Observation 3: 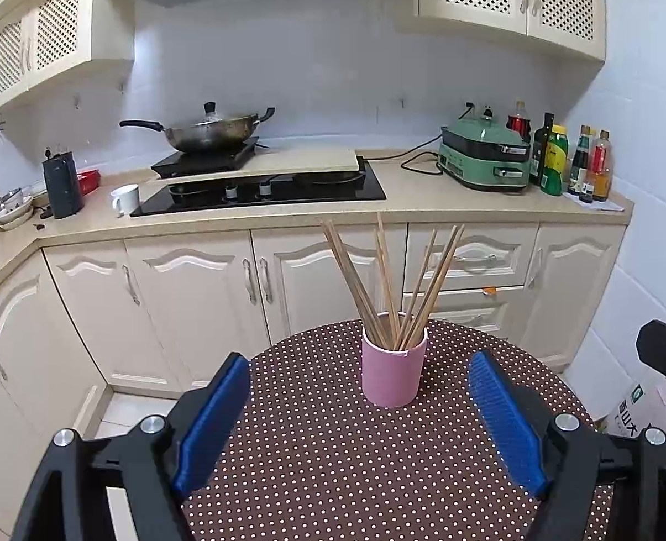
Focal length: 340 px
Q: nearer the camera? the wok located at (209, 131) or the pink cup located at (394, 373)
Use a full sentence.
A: Comparing the wok located at (209, 131) and the pink cup located at (394, 373), the smaller distance from the camera belongs to the pink cup.
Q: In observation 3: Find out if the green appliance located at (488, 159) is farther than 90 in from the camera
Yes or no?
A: no
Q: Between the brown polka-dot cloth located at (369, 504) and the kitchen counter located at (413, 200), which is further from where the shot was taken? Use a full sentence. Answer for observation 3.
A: Checking the kitchen counter located at (413, 200) against the brown polka-dot cloth located at (369, 504), the farther from the camera turns out to be the kitchen counter.
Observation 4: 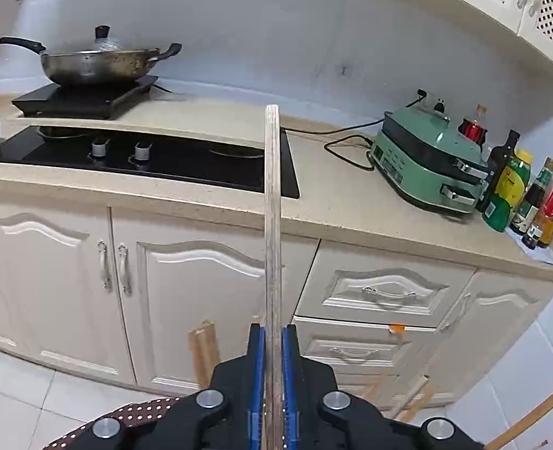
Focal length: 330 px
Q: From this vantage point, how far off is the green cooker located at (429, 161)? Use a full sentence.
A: The distance from the camera to the green cooker located at (429, 161) is 27.9 in.
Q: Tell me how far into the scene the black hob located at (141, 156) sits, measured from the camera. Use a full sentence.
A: As far as I can tell, the black hob located at (141, 156) is 24.7 in from the camera.
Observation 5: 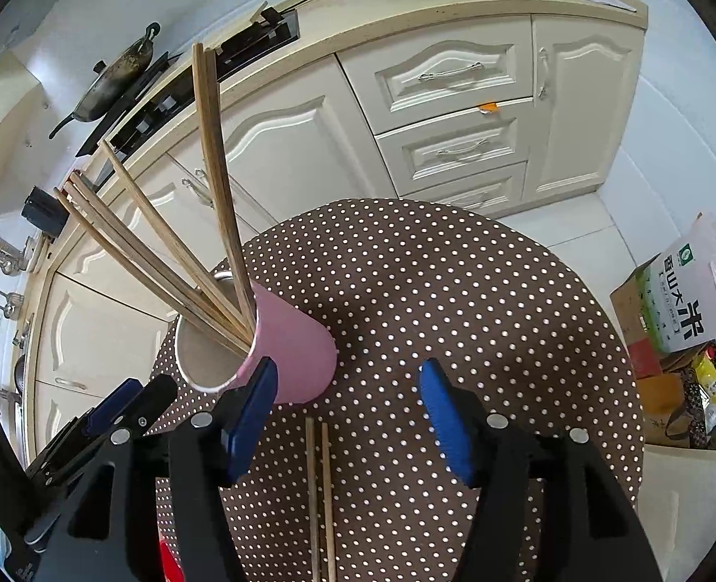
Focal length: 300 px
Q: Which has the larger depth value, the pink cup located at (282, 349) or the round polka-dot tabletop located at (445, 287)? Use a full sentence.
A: Of the pink cup located at (282, 349) and the round polka-dot tabletop located at (445, 287), the more distant from the viewpoint is the round polka-dot tabletop.
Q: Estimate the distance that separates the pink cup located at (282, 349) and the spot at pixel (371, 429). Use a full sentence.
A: In the real scene, the pink cup located at (282, 349) and the spot at pixel (371, 429) are separated by 4.0 in, point to point.
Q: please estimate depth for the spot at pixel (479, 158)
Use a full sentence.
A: The spot at pixel (479, 158) is at a depth of 26.4 in.
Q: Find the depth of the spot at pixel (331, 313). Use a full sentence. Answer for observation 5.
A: The estimated depth of the spot at pixel (331, 313) from the camera is 10.5 in.
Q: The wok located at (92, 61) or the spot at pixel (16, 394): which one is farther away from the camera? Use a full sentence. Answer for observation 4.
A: Of the wok located at (92, 61) and the spot at pixel (16, 394), the more distant from the viewpoint is the spot at pixel (16, 394).
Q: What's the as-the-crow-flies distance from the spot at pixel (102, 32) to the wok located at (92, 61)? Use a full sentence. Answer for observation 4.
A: The wok located at (92, 61) lies at a distance from the spot at pixel (102, 32) of about 5.5 in.
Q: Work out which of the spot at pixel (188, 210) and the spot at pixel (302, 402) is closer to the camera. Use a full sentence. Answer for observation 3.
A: Between the spot at pixel (188, 210) and the spot at pixel (302, 402), the one that comes first in depth is the spot at pixel (302, 402).
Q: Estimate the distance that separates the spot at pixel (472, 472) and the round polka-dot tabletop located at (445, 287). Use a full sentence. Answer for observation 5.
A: The distance from the spot at pixel (472, 472) to the round polka-dot tabletop located at (445, 287) is 7.5 in.
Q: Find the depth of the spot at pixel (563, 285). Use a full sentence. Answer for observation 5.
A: The spot at pixel (563, 285) has a depth from the camera of 8.0 in.
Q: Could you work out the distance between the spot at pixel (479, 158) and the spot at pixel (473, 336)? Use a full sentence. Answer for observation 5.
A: The direct distance between the spot at pixel (479, 158) and the spot at pixel (473, 336) works out to 24.9 in.
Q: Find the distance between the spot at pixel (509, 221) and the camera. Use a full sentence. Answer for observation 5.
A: The estimated depth of the spot at pixel (509, 221) from the camera is 37.4 in.
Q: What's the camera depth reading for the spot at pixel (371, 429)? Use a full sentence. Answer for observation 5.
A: The estimated depth of the spot at pixel (371, 429) from the camera is 8.6 in.
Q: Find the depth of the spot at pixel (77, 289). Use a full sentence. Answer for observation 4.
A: The z-distance from the camera to the spot at pixel (77, 289) is 27.0 in.
